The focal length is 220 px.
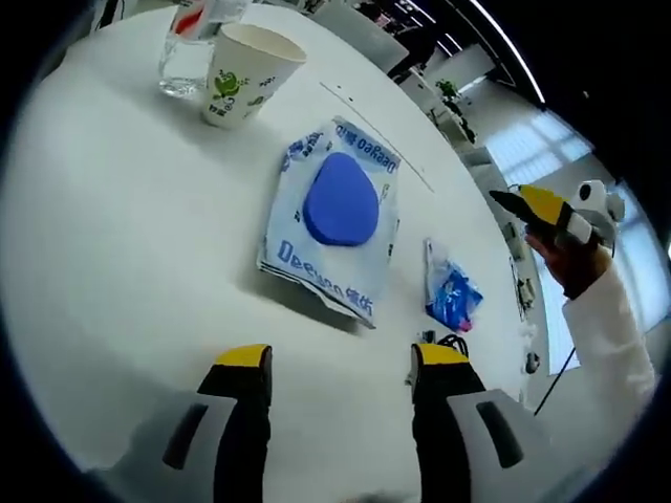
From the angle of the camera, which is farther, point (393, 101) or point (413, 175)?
point (393, 101)

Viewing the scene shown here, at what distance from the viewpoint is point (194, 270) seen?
0.108 meters

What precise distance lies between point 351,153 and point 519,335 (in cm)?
113.2

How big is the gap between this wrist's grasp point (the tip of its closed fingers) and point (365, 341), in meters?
0.058

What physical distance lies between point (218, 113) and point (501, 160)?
4.028 meters

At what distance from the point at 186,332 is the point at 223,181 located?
0.104 m

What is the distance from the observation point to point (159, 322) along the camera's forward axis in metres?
0.084

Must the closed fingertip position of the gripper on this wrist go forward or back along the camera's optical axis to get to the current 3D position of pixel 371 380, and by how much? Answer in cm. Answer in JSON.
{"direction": "forward", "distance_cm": 3.6}

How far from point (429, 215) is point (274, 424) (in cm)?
34.5

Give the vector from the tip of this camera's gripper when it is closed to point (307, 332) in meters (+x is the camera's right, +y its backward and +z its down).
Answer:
(-0.021, -0.018, 0.007)

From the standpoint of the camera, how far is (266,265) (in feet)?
0.376

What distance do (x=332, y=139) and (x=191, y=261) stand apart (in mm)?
187

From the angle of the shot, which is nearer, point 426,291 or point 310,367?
point 310,367

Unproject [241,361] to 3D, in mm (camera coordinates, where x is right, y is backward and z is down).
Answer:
(-45, -83, 51)

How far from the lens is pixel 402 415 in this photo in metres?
0.166

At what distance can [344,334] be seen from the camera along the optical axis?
0.160 metres

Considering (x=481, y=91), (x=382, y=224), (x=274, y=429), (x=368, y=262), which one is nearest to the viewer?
(x=274, y=429)

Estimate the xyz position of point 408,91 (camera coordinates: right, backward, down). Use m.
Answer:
(0.872, -2.283, -2.068)

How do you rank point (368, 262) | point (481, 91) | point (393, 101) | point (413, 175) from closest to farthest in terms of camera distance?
point (368, 262) → point (413, 175) → point (393, 101) → point (481, 91)

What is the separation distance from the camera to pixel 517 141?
8.459 feet

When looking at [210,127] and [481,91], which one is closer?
[210,127]

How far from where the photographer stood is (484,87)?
12.420 feet

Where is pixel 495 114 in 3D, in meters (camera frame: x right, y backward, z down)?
(3.244, -3.188, -2.838)

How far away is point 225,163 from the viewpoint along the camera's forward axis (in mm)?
142

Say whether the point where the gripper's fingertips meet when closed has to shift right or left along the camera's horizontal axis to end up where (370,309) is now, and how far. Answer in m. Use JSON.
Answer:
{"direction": "right", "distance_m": 0.025}

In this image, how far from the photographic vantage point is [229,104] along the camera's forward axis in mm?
125

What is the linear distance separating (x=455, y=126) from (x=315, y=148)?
347.8cm
